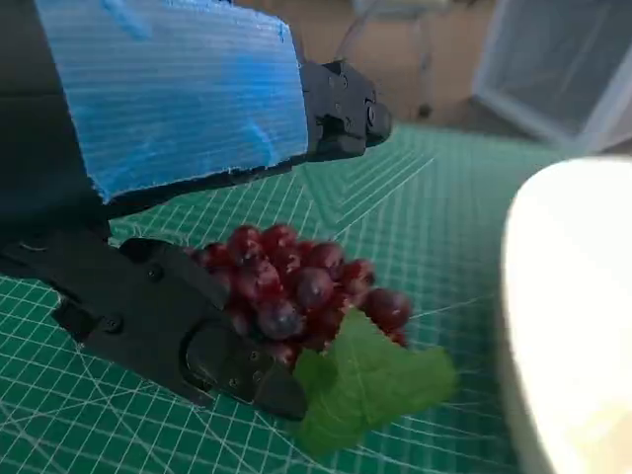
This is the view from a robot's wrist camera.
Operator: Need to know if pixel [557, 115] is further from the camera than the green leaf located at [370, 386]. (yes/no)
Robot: yes
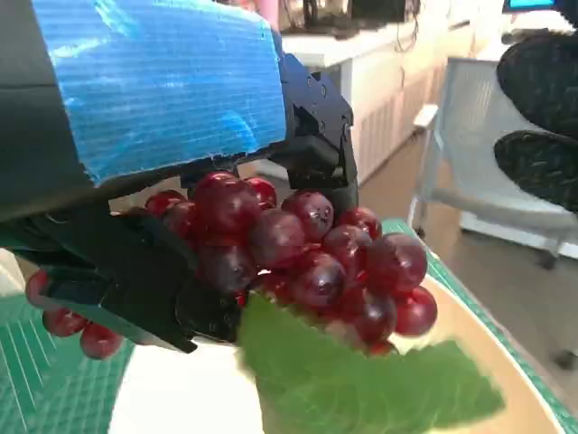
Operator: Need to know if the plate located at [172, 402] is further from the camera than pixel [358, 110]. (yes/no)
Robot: no
